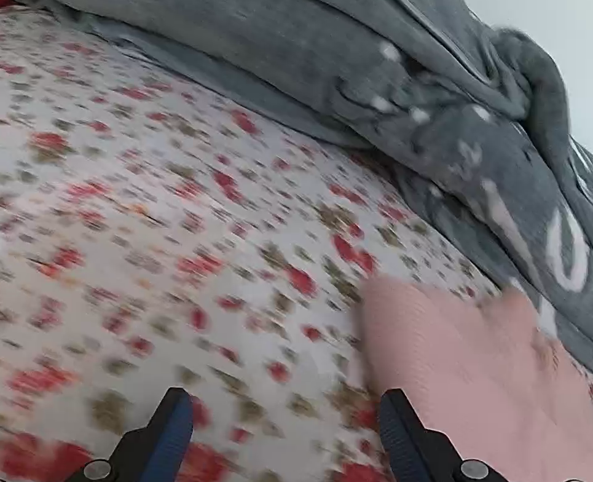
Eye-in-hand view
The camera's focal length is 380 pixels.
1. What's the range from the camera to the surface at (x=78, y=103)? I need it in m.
0.231 m
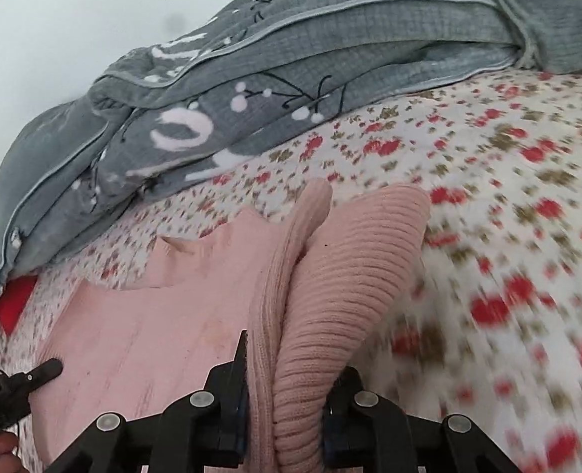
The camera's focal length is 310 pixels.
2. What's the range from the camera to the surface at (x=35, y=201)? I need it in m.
0.462 m
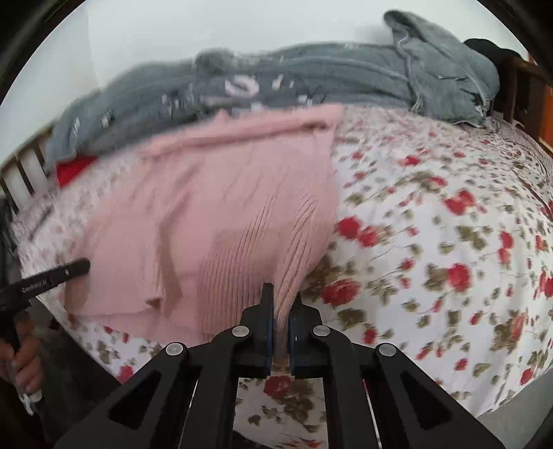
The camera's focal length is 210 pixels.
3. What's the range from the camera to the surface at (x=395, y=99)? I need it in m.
0.412 m
